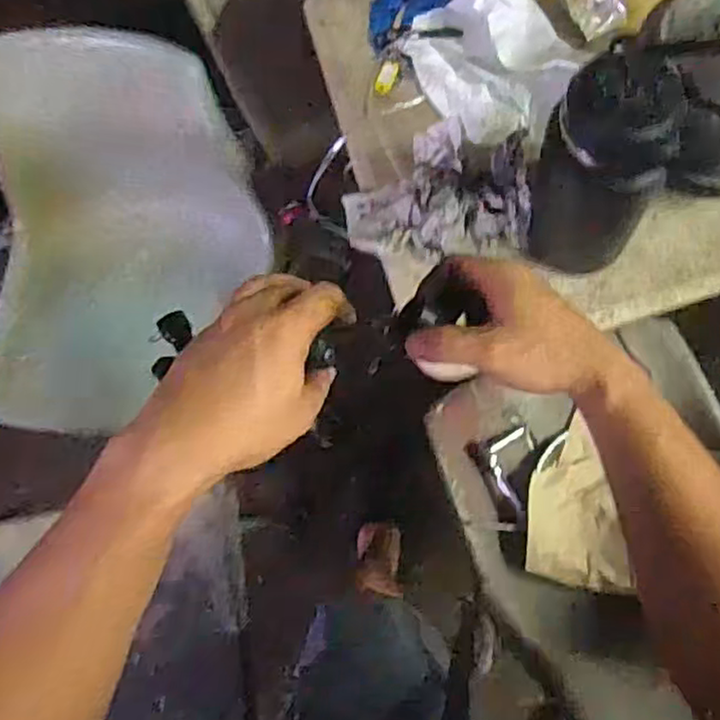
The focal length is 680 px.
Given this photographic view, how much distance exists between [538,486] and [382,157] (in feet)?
1.80

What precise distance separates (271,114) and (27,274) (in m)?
0.55

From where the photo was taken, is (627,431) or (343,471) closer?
(627,431)

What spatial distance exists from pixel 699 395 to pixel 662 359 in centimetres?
8.4

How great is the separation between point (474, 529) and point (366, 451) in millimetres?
458

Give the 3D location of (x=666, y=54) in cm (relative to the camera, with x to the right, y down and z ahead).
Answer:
(32.8, -32.6, 65.2)

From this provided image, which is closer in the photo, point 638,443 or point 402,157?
point 638,443

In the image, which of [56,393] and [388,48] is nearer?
[388,48]

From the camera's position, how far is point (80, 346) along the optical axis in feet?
4.17

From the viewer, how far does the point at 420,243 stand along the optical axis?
2.680ft

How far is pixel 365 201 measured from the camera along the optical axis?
84.9cm

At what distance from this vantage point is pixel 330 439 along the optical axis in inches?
58.05

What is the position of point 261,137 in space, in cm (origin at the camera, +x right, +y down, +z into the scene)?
(-20.2, -47.1, 142.0)

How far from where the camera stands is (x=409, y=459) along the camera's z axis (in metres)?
1.46

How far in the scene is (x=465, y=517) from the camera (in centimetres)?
105.6

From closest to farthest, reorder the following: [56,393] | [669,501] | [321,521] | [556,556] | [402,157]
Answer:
1. [669,501]
2. [402,157]
3. [556,556]
4. [56,393]
5. [321,521]

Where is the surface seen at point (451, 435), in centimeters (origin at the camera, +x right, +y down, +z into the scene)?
(15.0, 11.8, 108.8)

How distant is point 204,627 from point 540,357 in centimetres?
64.6

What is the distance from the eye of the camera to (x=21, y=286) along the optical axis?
1206 millimetres

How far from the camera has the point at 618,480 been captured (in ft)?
1.37

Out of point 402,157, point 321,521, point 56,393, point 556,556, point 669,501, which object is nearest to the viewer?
point 669,501

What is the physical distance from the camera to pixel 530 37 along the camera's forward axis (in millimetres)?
836

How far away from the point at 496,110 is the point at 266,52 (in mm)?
691
